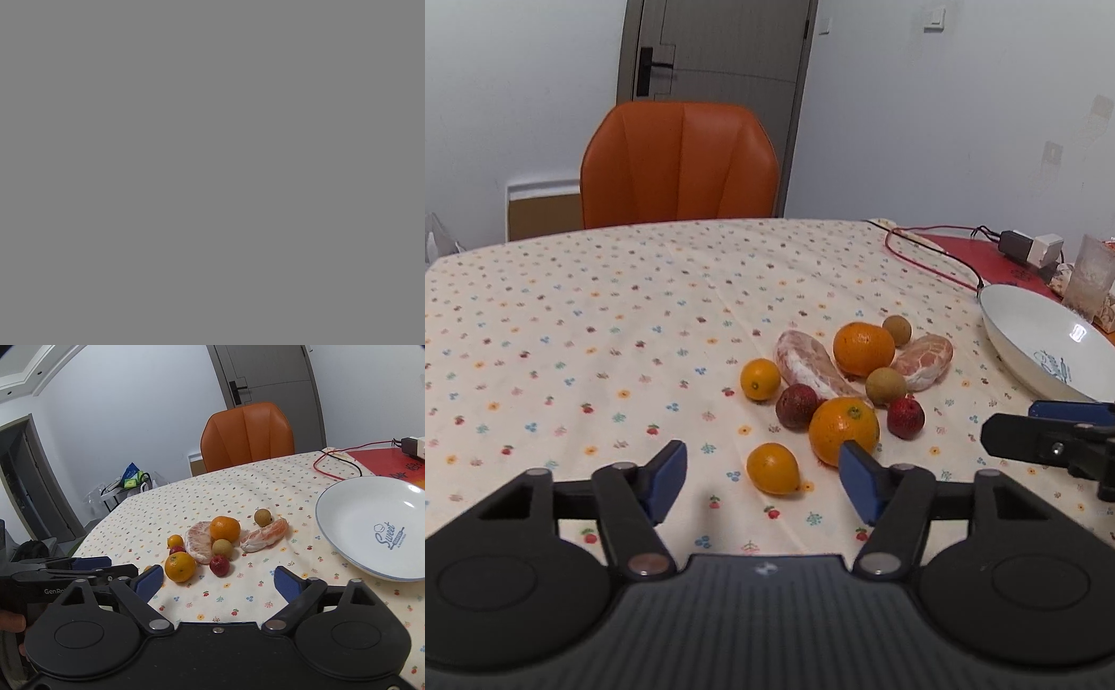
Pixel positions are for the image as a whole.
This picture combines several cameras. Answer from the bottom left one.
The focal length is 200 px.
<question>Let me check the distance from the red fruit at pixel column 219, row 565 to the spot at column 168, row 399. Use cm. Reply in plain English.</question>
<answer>A straight line from the red fruit at pixel column 219, row 565 to the spot at column 168, row 399 would be 192.9 centimetres long.</answer>
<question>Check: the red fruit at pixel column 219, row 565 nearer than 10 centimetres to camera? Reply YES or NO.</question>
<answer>NO.</answer>
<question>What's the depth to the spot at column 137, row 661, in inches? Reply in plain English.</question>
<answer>The range from the camera to the spot at column 137, row 661 is 1.5 inches.</answer>
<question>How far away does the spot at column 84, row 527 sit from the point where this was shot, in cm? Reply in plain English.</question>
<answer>Measured from the camera, the spot at column 84, row 527 is 255.3 centimetres away.</answer>
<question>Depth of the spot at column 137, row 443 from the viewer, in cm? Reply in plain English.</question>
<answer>The range from the camera to the spot at column 137, row 443 is 190.0 centimetres.</answer>
